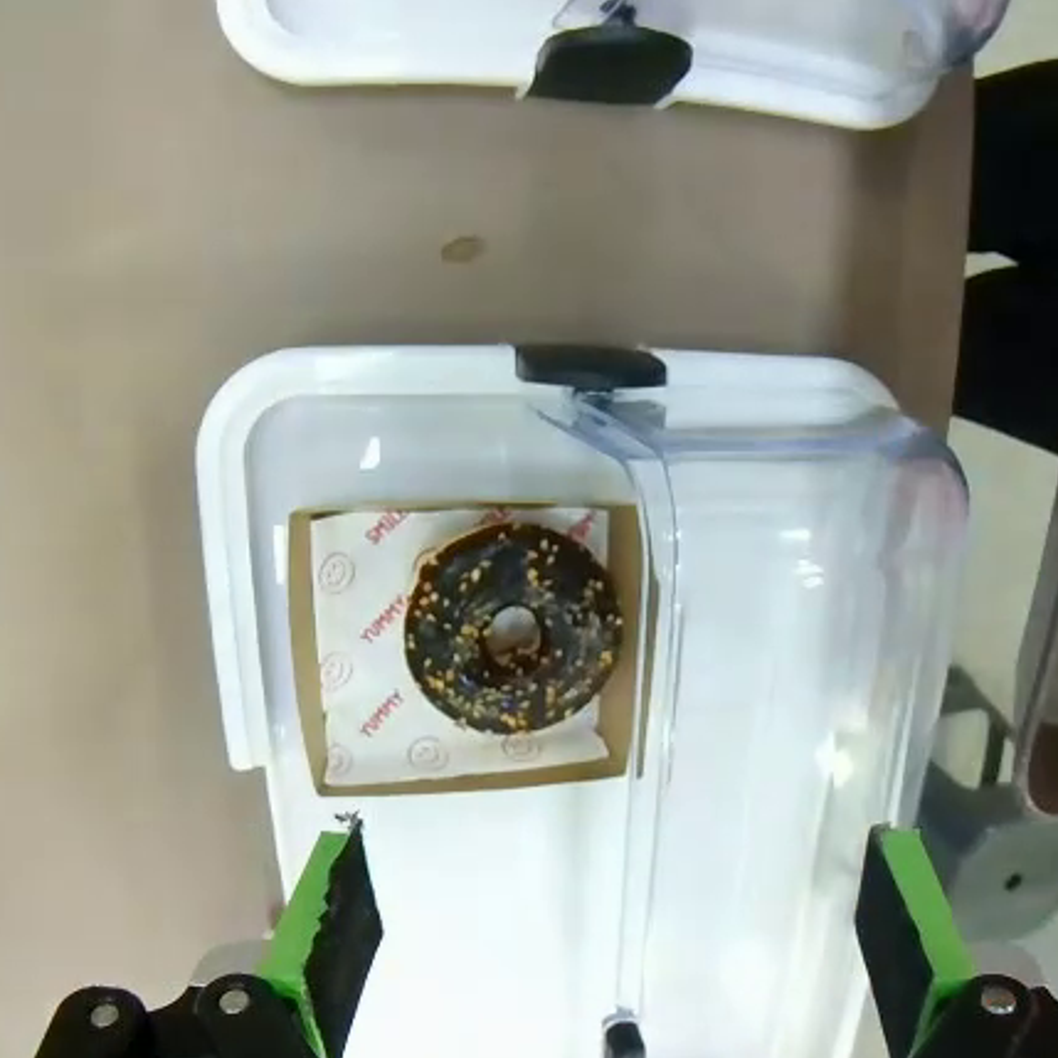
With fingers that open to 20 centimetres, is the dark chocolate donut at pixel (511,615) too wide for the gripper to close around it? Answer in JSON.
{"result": false}
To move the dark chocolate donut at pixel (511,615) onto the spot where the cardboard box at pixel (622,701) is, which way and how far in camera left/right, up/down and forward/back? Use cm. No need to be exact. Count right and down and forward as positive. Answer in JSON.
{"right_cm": 5, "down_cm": 4, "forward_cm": 2}
